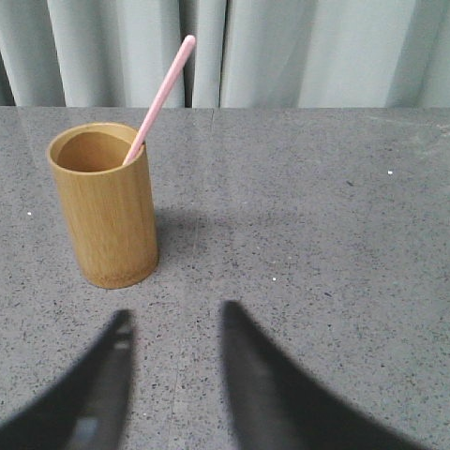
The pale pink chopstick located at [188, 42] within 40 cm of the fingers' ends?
Yes.

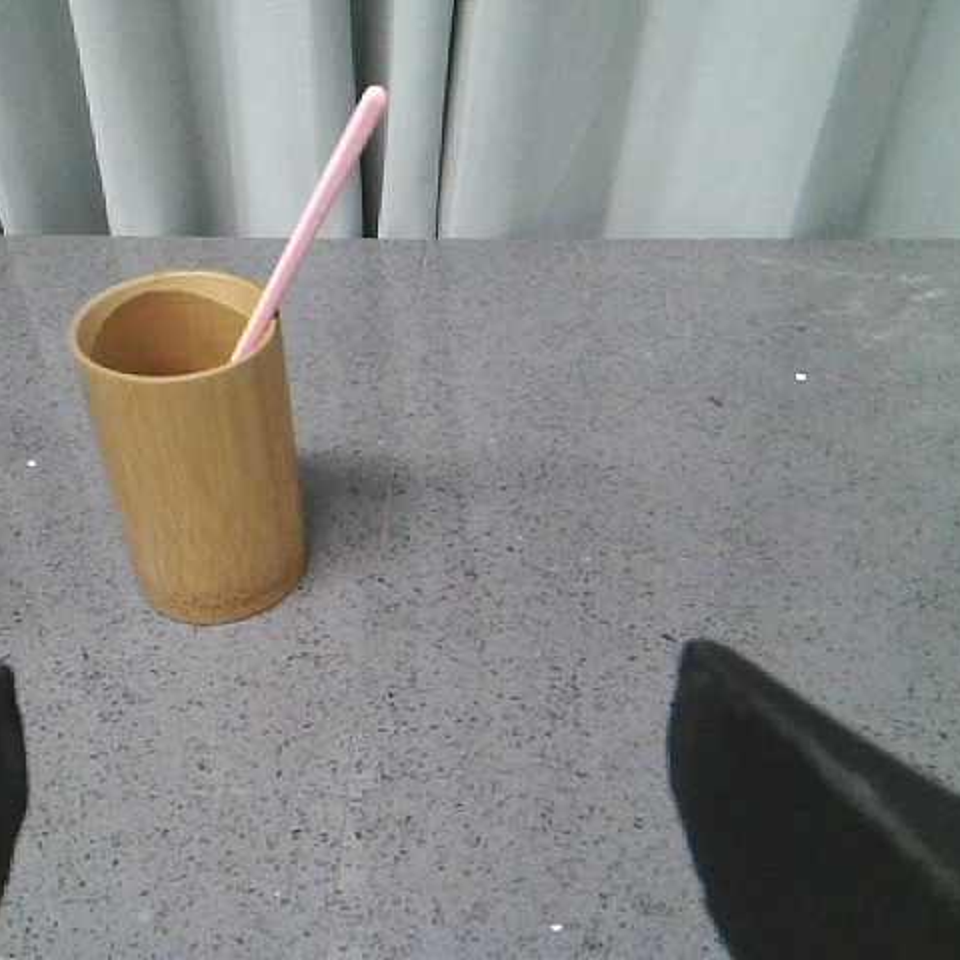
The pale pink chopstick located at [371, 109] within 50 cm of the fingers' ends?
Yes.

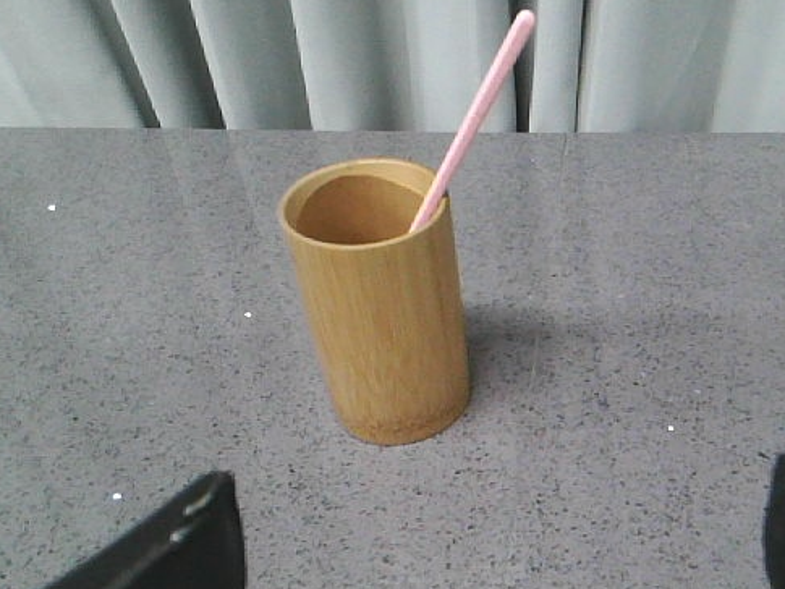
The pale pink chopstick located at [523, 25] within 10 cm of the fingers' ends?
No.

